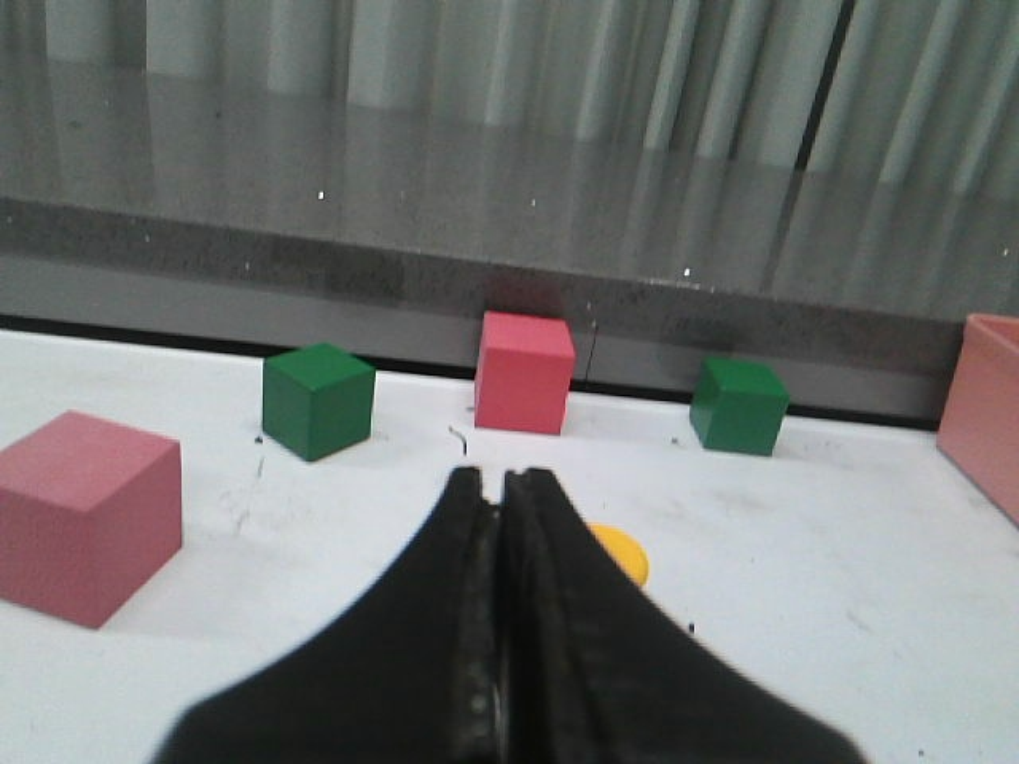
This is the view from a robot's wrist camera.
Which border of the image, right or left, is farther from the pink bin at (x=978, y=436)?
left
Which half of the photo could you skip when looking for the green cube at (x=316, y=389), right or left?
right
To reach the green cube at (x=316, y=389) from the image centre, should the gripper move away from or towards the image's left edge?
towards
